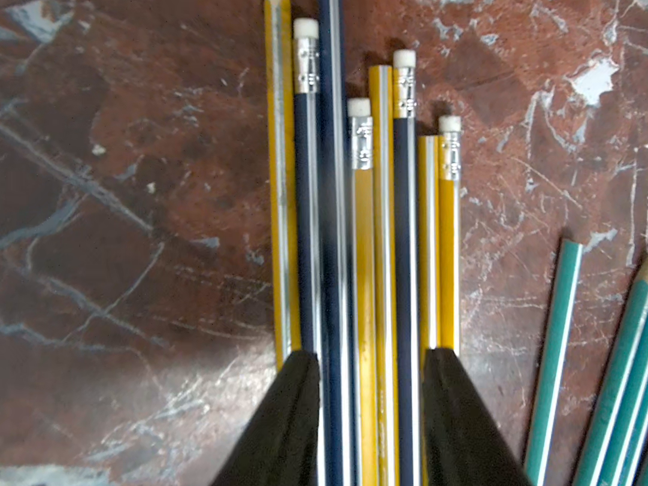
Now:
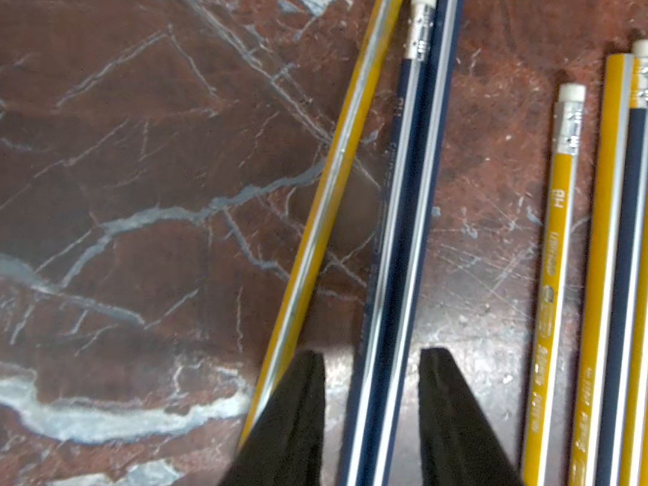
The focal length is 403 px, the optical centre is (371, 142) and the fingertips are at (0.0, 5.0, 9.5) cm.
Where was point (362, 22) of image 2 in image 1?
[104, 47]
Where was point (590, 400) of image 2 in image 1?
[384, 407]
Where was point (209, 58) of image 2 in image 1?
out of view
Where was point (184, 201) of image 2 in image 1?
out of view
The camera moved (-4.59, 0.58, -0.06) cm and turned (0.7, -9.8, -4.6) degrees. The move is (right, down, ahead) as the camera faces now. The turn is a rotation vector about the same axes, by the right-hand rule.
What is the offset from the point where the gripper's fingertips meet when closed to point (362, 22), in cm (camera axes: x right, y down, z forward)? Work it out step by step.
In image 1: (104, 47)
Lens distortion: small
With the camera's turn undone = (104, 47) rotated by (-0.7, 9.8, 4.6) degrees = (202, 44)
Disparity in x = 202 - 362 = -160 px
Pixels from centre = 202 - 371 = -169 px
Depth = (focal length * move right - pixels from centre * move ahead) / disparity = (403 * (-4.59) - (-169) * (-0.06)) / (-160) = (-1849.77 - 10.14) / (-160) = -1859.91 / (-160) = 11.6 cm
Right of the camera ~ -0.3 cm
Down from the camera ~ -3.2 cm
Offset = (right, down, depth) - fingertips = (-0.3, -3.2, 11.6) - (0.0, 5.0, 9.5) = (-0.3, -8.2, 2.1) cm
Is that point where the fingertips would close? no
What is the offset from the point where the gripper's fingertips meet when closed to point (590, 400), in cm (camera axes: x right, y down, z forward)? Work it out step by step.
In image 1: (384, 407)
Lens distortion: small
With the camera's turn undone = (384, 407) rotated by (-0.7, 9.8, 4.6) degrees = (432, 421)
Disparity in x = 432 - 590 = -158 px
Pixels from centre = 432 - 371 = 61 px
Depth = (focal length * move right - pixels from centre * move ahead) / disparity = (403 * (-4.59) - 61 * (-0.06)) / (-158) = (-1849.77 - (-3.66)) / (-158) = -1846.11 / (-158) = 11.7 cm
Right of the camera ~ 6.4 cm
Down from the camera ~ 7.0 cm
Offset = (right, down, depth) - fingertips = (6.4, 7.0, 11.7) - (0.0, 5.0, 9.5) = (6.4, 2.0, 2.2) cm
Is that point where the fingertips would close? no
